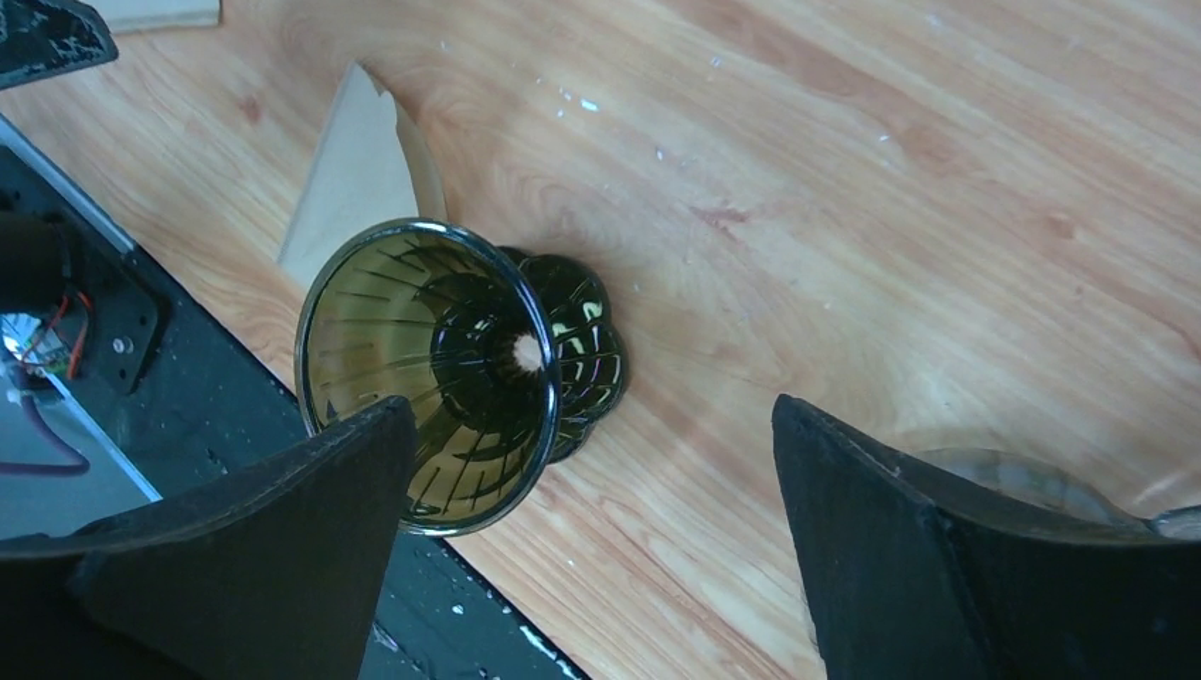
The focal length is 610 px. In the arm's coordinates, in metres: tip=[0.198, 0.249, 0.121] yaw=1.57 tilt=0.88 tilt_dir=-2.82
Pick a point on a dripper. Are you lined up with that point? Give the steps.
Dripper: at (427, 374)
Going straight down, the gripper lands at: (677, 365)
Gap right in the image ≈ -0.089 m
Gap up in the image ≈ -0.002 m
Image right, in the arm's axes = (cos(yaw), sin(yaw)) = (cos(1.57), sin(1.57)) = (0.001, 1.000)
Image up, in the arm's axes = (-sin(yaw), cos(yaw)) = (-1.000, 0.001)
Move = gap right × image right + gap up × image up = -0.089 × (0.001, 1.000) + (-0.002) × (-1.000, 0.001) = (0.002, -0.089) m
Target = tip + move = (0.198, 0.249) + (0.002, -0.089) = (0.200, 0.160) m
Distance to move = √(0.002² + (-0.089)²) = 0.089 m
Lined up (within 0.02 m)? 0.089 ≥ 0.02, so no
